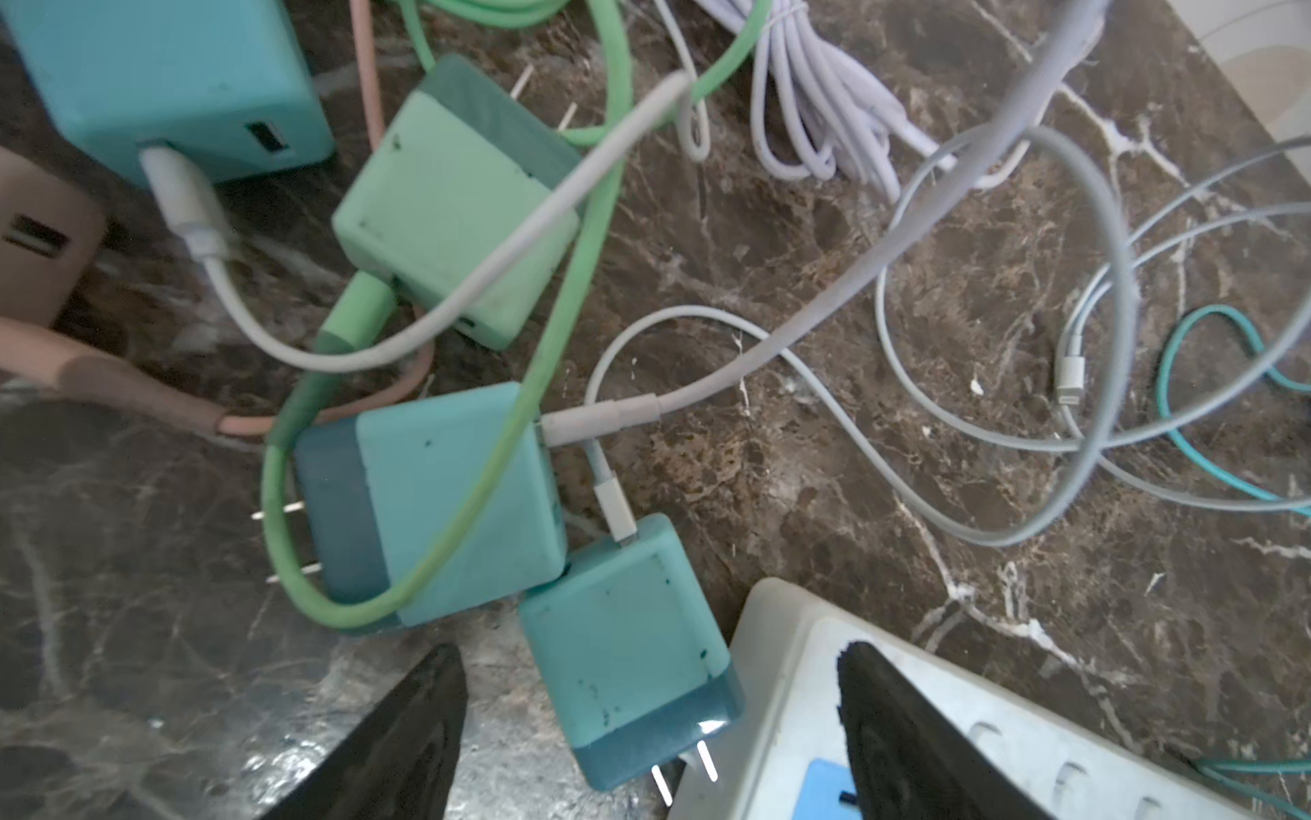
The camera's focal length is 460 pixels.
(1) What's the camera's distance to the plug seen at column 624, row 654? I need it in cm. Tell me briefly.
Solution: Maybe 10.2cm.
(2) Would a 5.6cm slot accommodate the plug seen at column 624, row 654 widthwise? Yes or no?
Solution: Yes
